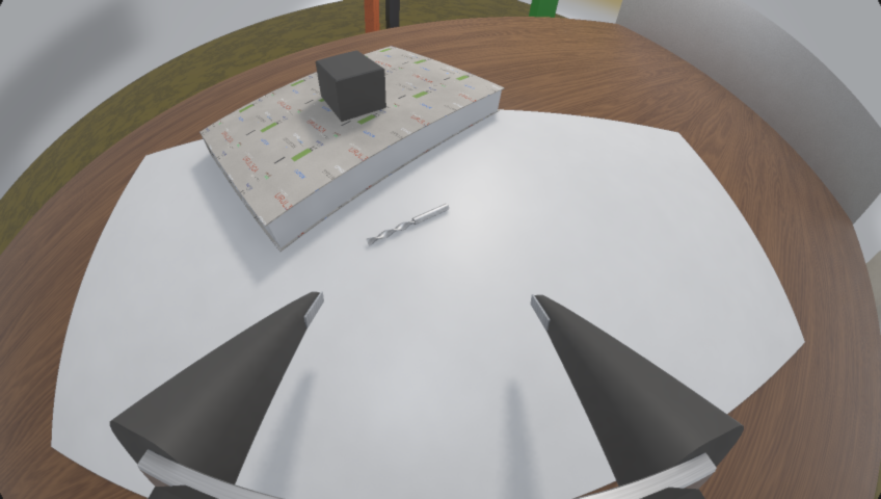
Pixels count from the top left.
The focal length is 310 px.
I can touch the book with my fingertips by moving 6 cm to the left, 6 cm up and 9 cm forward.
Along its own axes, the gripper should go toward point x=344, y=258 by 5 cm to the left and 0 cm up.
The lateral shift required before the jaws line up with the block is 6 cm to the left.
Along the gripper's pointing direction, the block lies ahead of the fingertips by 11 cm.
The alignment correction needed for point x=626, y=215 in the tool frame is 16 cm to the right and 2 cm up.
